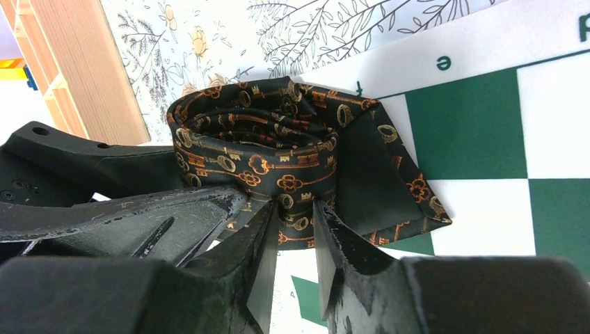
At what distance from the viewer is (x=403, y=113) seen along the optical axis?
0.402ft

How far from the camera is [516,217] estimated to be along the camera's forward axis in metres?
0.11

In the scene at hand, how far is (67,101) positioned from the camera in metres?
0.33

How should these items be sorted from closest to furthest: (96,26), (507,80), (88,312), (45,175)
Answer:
(88,312), (507,80), (45,175), (96,26)

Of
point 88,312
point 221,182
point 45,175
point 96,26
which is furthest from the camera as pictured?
point 96,26

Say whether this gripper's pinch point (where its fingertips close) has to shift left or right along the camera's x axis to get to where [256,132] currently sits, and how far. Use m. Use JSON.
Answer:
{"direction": "left", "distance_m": 0.020}

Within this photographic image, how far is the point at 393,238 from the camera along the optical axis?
0.14 meters

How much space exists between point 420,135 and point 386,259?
0.06m

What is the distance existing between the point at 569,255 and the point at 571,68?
61 mm

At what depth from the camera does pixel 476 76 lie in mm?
101

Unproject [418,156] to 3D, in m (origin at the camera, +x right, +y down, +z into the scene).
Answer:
(0.050, -0.006, 0.125)

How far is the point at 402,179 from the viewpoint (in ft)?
0.42

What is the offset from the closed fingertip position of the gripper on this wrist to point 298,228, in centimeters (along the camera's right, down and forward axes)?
(0.1, 1.1, 0.1)

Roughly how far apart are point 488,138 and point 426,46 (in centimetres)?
3.9

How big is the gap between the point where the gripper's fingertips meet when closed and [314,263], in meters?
0.07

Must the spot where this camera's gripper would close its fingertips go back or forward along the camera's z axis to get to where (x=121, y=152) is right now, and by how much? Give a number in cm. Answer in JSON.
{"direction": "forward", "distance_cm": 2.6}

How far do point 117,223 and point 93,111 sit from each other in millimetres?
203

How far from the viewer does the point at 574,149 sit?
0.09m

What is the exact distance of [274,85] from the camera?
15.1cm

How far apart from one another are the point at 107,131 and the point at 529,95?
32.7 centimetres

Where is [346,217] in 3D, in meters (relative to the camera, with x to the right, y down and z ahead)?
(0.025, 0.024, 0.157)

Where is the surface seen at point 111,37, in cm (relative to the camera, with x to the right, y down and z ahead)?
(-18.4, -13.1, 29.3)

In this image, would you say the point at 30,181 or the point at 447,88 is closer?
the point at 447,88

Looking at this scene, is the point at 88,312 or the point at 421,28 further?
the point at 421,28

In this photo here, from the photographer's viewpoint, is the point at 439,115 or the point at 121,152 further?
the point at 121,152

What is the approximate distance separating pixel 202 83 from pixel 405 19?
15.2 cm

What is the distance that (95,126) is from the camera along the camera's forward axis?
28.4cm
